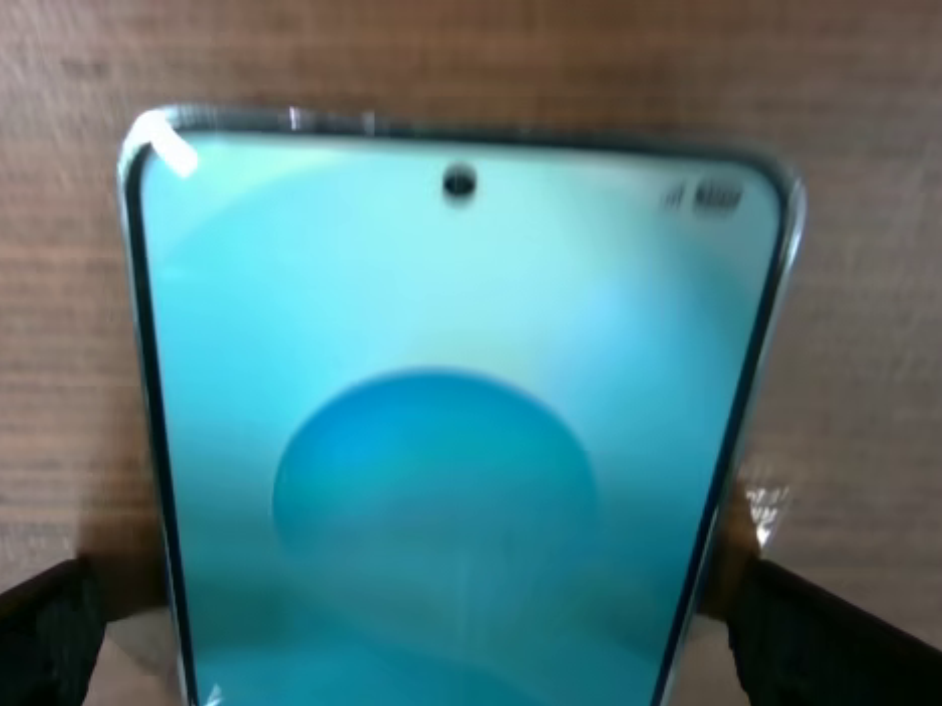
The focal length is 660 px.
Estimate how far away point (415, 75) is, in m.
0.071
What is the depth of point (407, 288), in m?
0.071
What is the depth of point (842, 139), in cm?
7.3
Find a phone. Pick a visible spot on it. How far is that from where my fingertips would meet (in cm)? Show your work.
Where the fingertips would meet: at (417, 595), depth ≈ 9.5 cm
Phone: at (455, 310), depth ≈ 7.2 cm
Ahead = object depth - fingertip depth = 7.2 - 9.5 = -2.3 cm
Right of the fingertips ≈ 0.4 cm
Down from the fingertips ≈ -4.0 cm
Distance = √(ahead² + right² + down²) = √((-2.3)² + 0.4² + (-4.0)²) = 4.6 cm
